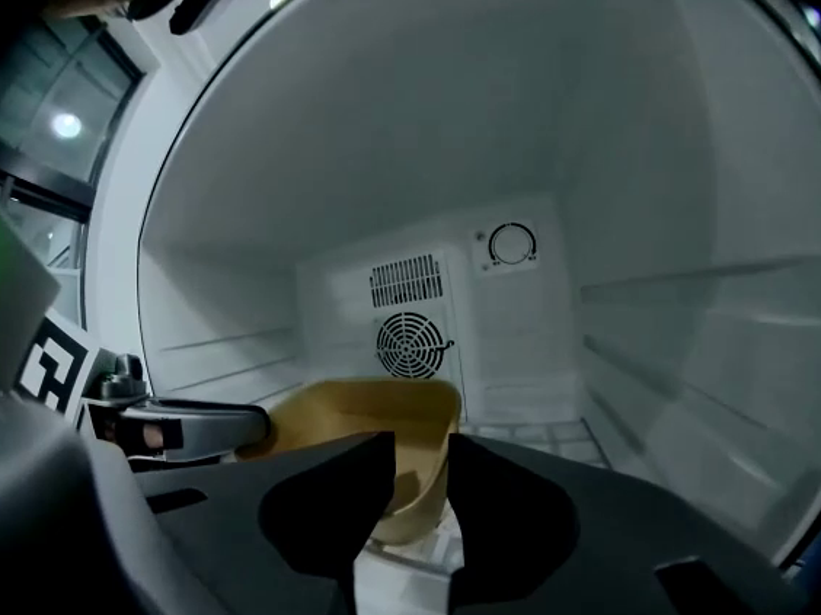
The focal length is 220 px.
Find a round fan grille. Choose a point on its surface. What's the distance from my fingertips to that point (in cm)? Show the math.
Where the fingertips would meet: at (406, 432), depth: about 10.7 cm
Round fan grille: at (409, 343), depth: about 23.9 cm
Ahead = object depth - fingertip depth = 23.9 - 10.7 = 13.2 cm
Right of the fingertips: about -0.4 cm
Down from the fingertips: about -3.7 cm
Distance = sqrt(ahead^2 + right^2 + down^2) = sqrt(13.2^2 + (-0.4)^2 + (-3.7)^2) = 13.7 cm
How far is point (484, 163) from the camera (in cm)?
13.5
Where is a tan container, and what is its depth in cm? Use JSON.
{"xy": [328, 410], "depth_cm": 18.9}
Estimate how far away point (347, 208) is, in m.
0.181
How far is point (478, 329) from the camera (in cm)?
22.2
